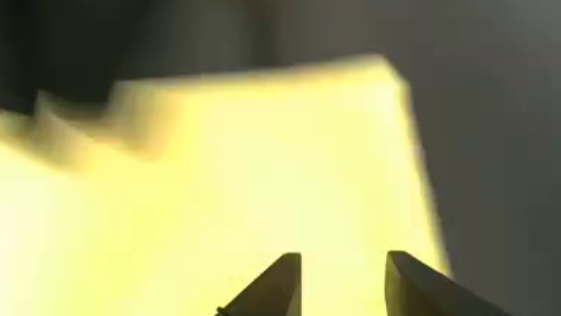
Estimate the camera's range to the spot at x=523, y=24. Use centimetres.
24.4 cm from the camera.
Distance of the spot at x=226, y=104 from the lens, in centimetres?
The spot at x=226, y=104 sits about 22.2 cm away.
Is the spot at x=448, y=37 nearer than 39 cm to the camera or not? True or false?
true
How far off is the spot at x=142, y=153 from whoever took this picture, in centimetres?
About 20.6 cm.
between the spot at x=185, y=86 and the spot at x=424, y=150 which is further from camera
The spot at x=185, y=86 is the farther one.
